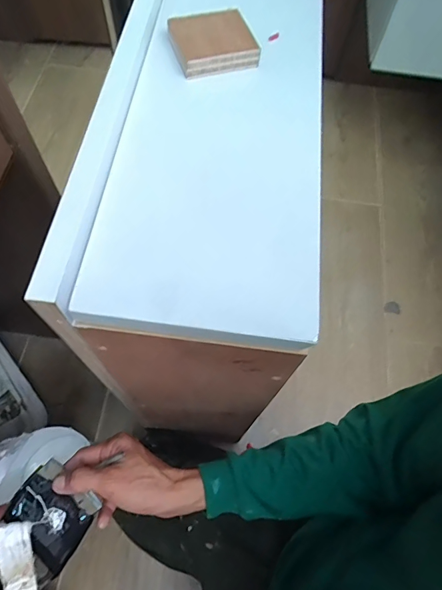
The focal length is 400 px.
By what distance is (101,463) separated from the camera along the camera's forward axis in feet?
1.311

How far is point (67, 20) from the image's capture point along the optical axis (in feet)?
3.853

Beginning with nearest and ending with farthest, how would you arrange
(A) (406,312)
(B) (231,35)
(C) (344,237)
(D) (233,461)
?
(B) (231,35)
(D) (233,461)
(A) (406,312)
(C) (344,237)

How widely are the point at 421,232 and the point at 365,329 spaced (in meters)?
0.306

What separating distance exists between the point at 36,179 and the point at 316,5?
1.096ft

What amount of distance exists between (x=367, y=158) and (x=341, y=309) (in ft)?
1.896

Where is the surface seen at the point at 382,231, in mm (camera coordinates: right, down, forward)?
(420, -166, 1043)

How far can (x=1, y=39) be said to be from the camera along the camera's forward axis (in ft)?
4.216

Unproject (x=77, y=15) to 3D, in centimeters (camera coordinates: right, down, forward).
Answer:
(-40.5, -78.8, 114.6)

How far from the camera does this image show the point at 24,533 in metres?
0.342

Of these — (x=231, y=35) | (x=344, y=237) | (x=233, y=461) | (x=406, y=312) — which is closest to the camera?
(x=231, y=35)

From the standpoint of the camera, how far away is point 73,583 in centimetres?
68.8

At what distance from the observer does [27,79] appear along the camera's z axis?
128.2 cm

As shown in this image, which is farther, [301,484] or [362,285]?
[362,285]

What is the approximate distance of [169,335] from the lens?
285mm

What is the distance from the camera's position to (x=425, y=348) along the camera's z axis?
35.90 inches

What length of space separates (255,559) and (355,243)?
2.537ft

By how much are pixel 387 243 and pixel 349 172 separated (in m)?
0.423

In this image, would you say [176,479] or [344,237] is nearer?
[176,479]

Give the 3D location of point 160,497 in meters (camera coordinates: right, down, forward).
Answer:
(-0.059, 0.197, 0.384)

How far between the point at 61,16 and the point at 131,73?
3.565 feet

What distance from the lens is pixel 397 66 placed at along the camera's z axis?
82.3 cm

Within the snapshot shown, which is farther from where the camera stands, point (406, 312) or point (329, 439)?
point (406, 312)
